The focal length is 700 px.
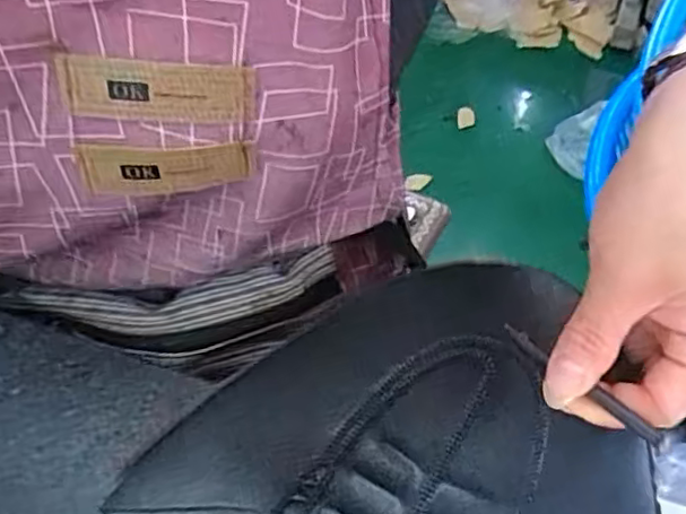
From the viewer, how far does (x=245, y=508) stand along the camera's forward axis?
268mm

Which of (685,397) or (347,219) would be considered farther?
(347,219)

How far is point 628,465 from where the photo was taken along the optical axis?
0.814ft

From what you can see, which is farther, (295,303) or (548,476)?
(295,303)

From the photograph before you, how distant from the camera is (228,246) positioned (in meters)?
0.298

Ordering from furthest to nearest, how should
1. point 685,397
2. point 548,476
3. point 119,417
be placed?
point 119,417 > point 548,476 > point 685,397

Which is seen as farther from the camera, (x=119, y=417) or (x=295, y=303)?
(x=295, y=303)

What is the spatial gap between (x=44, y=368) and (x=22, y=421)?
0.023m

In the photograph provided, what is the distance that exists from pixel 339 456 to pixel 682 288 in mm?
141

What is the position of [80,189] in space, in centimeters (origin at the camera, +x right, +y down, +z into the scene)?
(-9.1, -2.4, 26.8)

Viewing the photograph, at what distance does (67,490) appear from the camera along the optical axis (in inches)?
10.93

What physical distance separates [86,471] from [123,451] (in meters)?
0.014

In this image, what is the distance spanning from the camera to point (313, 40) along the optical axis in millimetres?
241

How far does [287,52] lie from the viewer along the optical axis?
242 mm

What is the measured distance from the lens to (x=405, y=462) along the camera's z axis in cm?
26.5

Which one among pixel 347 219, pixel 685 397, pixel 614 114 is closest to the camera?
pixel 685 397

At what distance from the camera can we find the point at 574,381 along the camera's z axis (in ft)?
0.779

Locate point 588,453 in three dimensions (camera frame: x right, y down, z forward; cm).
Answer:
(9.2, 7.4, 25.3)

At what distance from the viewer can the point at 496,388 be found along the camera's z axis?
0.268 m

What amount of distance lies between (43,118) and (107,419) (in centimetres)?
11.8

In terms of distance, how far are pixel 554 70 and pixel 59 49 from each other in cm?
145.7

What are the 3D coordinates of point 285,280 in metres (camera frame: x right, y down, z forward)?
(-0.029, 0.013, 0.377)

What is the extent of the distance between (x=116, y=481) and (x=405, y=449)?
109 millimetres
